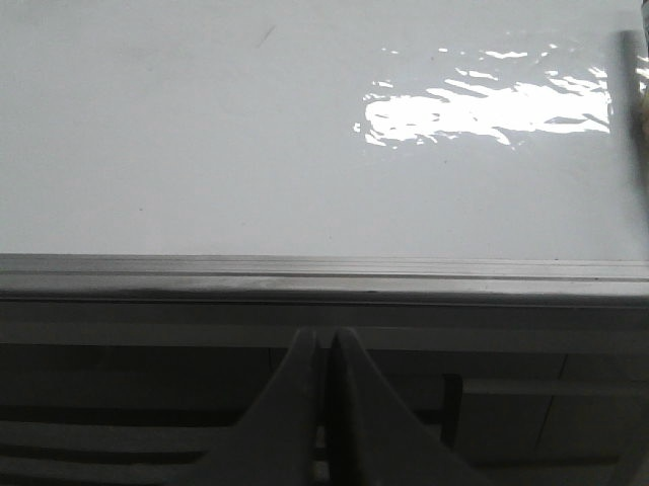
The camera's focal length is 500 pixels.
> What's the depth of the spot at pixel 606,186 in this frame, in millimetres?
About 252mm.
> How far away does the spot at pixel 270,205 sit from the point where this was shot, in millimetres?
Roughly 258mm from the viewpoint.
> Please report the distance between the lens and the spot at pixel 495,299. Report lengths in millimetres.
The depth is 239mm.
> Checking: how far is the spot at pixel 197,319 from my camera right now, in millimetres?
Maybe 267mm.
